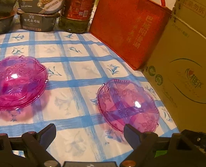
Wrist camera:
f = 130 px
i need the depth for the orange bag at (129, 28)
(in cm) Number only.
49.4
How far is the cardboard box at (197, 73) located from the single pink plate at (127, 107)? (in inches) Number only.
9.5
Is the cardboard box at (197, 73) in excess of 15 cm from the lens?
Yes.
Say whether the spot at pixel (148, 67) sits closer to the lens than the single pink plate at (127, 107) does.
No.
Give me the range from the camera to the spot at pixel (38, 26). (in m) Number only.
0.509
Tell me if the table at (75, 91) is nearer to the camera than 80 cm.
Yes.
